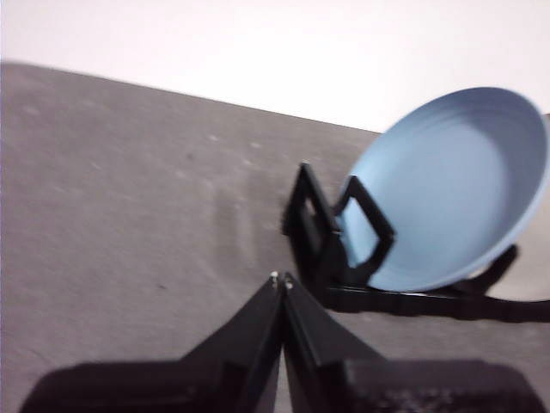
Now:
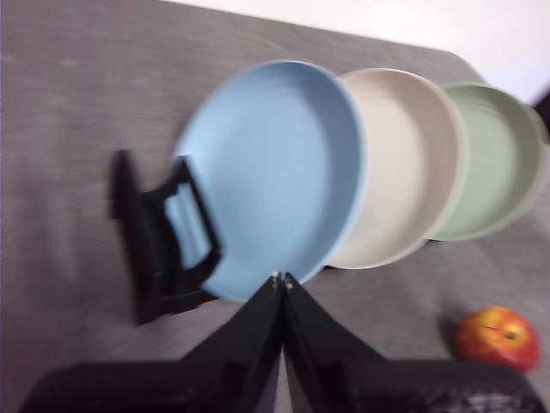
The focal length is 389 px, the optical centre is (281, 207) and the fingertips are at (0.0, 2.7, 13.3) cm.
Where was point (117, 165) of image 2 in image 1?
[298, 177]
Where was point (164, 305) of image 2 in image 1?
[331, 293]
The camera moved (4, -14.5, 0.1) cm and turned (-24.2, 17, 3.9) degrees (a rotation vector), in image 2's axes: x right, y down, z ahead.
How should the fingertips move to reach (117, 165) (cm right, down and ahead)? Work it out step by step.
Match in image 1: (298, 177)
Lens distortion: small
Without the rotation = (298, 177) rotated by (24.2, -17, -3.9) degrees = (164, -8)
Parallax in y = -8 - 165 = -173 px
Pixels from centre = -8 - 207 = -215 px
Depth = (focal length * move down - pixels from centre * move ahead) / parallax = (389 * (-14.5) - (-215) * 0.1) / (-173) = (-5640.5 - (-21.5)) / (-173) = -5619 / (-173) = 32.5 cm
Right of the camera = (x - centre x) * depth / focal length = (117 - 281) * 32.5 / 389 = -13.7 cm
Down from the camera = (y - centre y) * depth / focal length = (165 - 207) * 32.5 / 389 = -3.5 cm
From the fingertips = (right, down, depth) - fingertips = (-13.7, -3.5, 32.5) - (0.0, 2.7, 13.3) = (-13.7, -6.2, 19.2) cm
Between the fingers? no
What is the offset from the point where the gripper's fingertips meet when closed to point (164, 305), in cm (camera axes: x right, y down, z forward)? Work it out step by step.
Match in image 1: (331, 293)
Lens distortion: small
Without the rotation = (331, 293) rotated by (24.2, -17, -3.9) degrees = (213, 126)
Parallax in y = 126 - 305 = -179 px
Pixels from centre = 126 - 207 = -81 px
Depth = (focal length * move down - pixels from centre * move ahead) / parallax = (389 * (-14.5) - (-81) * 0.1) / (-179) = (-5640.5 - (-8.1)) / (-179) = -5632.4 / (-179) = 31.5 cm
Right of the camera = (x - centre x) * depth / focal length = (164 - 281) * 31.5 / 389 = -9.5 cm
Down from the camera = (y - centre y) * depth / focal length = (305 - 207) * 31.5 / 389 = 7.9 cm
From the fingertips = (right, down, depth) - fingertips = (-9.5, 7.9, 31.5) - (0.0, 2.7, 13.3) = (-9.5, 5.2, 18.2) cm
Between the fingers? no
